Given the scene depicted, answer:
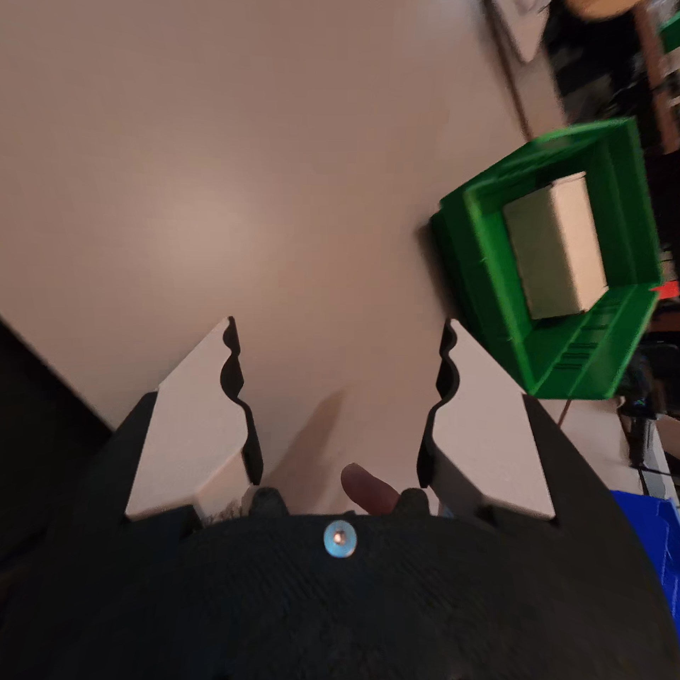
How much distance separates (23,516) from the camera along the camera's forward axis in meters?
0.13

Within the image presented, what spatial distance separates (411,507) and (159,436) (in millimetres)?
62

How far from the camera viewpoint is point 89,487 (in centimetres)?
6.1

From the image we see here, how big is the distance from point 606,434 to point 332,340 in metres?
0.61

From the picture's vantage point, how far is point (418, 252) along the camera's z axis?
10.86 inches

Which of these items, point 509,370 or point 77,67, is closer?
point 77,67

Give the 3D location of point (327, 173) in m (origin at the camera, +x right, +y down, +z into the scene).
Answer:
(-0.010, -0.131, 0.225)

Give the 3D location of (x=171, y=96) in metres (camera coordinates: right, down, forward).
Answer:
(-0.099, -0.144, 0.168)

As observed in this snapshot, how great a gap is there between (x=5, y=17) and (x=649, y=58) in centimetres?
175.0

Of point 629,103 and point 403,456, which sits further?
point 629,103

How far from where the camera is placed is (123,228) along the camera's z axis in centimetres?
15.2

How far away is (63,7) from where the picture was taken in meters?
0.14

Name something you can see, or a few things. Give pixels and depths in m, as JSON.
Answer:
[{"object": "green bin", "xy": [478, 287], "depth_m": 0.262}]

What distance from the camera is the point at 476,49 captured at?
35.6 centimetres

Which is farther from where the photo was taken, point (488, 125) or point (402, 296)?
point (488, 125)

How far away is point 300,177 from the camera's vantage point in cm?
21.2

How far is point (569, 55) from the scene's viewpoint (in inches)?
52.33

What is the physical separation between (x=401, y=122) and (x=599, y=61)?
165.3 cm
